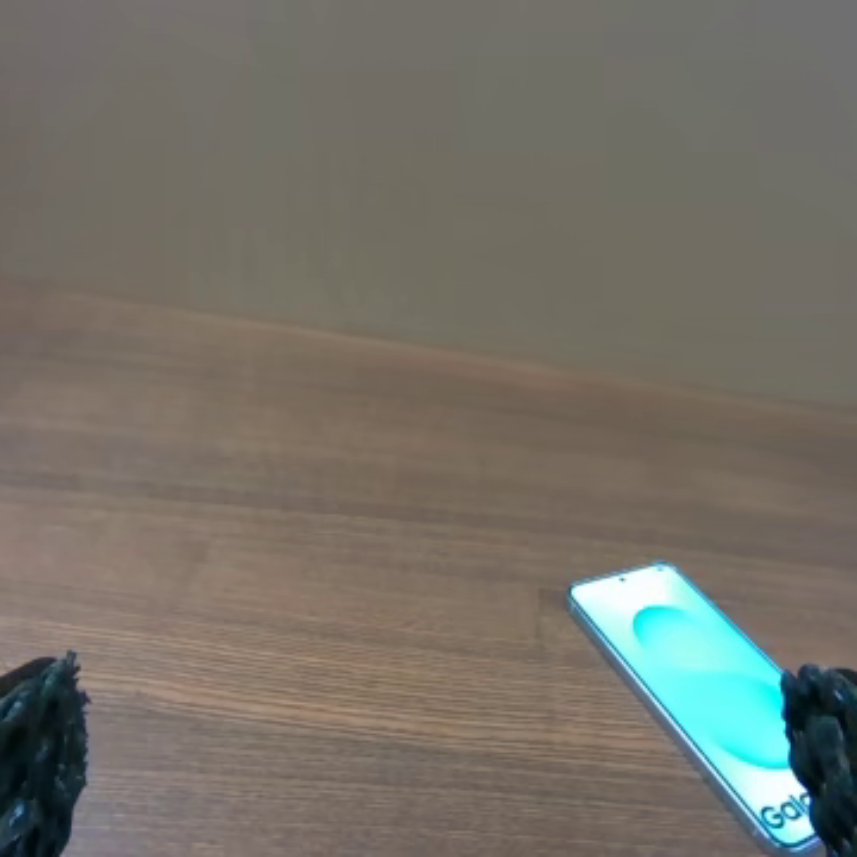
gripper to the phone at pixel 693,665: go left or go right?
Right.
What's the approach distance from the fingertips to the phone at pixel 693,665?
0.194 m.
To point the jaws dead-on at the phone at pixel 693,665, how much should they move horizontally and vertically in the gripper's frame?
0.108 m right, then 0.175 m down.
